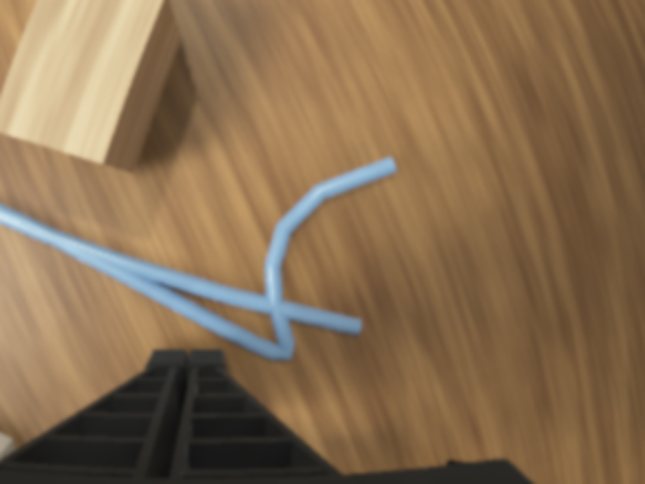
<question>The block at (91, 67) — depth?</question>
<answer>103 millimeters</answer>
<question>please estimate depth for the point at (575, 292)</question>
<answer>164 millimeters</answer>
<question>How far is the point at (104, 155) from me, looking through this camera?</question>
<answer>104 millimeters</answer>
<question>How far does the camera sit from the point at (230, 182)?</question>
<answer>144 millimeters</answer>
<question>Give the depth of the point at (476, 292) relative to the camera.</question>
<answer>158 millimeters</answer>
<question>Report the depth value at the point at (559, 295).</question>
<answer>163 millimeters</answer>
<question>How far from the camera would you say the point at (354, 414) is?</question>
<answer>154 millimeters</answer>
